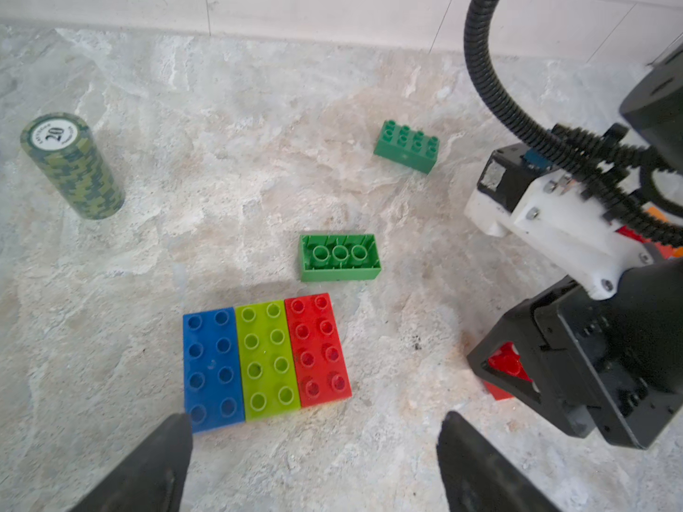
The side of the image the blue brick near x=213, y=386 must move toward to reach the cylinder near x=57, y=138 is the left.
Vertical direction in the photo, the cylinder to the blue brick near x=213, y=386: down.
